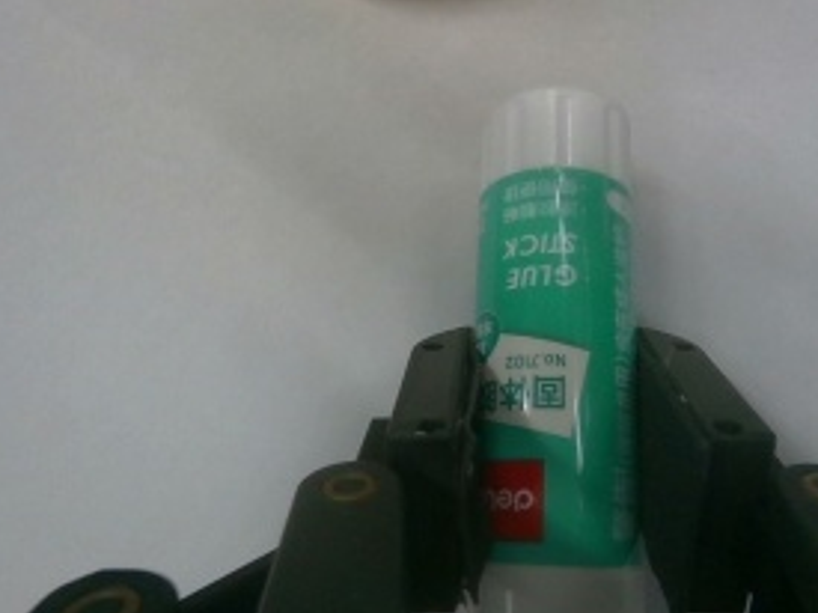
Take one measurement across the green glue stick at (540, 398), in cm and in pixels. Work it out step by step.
Physical size ~ 2.1 cm
Edge pixels: (480, 398), (632, 398)
Apparent size = 632 - 480 = 152 px
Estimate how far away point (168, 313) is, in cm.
12.3
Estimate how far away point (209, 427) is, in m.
0.117
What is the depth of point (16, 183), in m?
0.133
